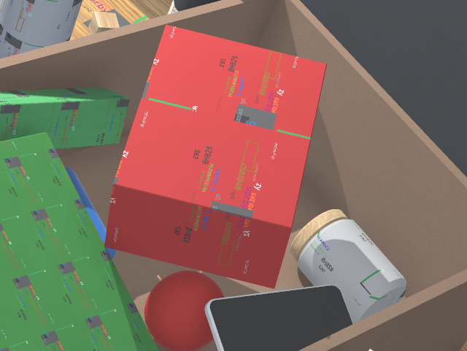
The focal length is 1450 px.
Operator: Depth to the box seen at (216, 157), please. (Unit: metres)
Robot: 1.28 m, roughly.
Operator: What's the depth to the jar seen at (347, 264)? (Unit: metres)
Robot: 1.45 m.
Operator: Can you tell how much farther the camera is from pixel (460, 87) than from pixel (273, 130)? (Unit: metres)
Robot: About 0.48 m.
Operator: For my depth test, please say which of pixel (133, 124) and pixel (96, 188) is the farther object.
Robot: Looks like pixel (96, 188).
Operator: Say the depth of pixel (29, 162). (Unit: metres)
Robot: Estimated at 1.30 m.
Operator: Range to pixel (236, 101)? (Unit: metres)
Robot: The camera is 1.33 m from pixel (236, 101).
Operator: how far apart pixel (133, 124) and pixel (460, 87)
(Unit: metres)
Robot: I get 0.63 m.
